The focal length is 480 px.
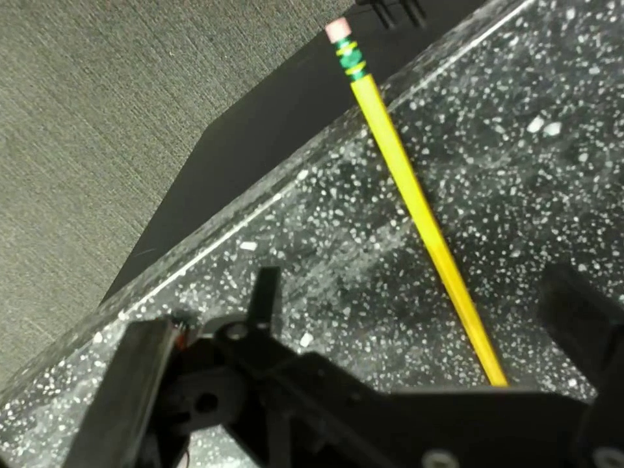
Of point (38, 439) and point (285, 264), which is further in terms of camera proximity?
point (38, 439)

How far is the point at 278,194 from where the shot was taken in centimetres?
17.3

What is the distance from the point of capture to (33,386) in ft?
0.64

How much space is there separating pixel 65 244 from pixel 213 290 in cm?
102.9

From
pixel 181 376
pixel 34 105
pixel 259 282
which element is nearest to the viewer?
pixel 181 376

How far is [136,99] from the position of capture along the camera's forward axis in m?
0.99

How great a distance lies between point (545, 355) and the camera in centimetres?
20.6

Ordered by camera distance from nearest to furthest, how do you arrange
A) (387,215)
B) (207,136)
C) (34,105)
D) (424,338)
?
(387,215)
(424,338)
(207,136)
(34,105)

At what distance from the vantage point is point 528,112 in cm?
16.7

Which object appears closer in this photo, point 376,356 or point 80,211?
point 376,356

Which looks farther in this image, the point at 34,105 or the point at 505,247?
the point at 34,105

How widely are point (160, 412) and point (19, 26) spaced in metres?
1.07

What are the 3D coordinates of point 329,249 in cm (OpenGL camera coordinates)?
(0.7, -0.6, -18.1)

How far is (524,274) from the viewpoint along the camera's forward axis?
190mm

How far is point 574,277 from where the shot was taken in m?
0.14

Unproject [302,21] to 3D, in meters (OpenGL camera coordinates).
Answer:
(-0.018, 0.425, -0.955)

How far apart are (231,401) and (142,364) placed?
0.02m

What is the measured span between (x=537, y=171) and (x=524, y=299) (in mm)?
54

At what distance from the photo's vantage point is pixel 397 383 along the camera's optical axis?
20.6cm

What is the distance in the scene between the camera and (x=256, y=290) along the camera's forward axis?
138mm

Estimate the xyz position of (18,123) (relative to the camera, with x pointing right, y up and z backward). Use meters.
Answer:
(-0.591, 0.222, -0.986)

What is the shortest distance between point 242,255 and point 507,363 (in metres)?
0.12

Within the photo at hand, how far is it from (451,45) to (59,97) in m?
1.00
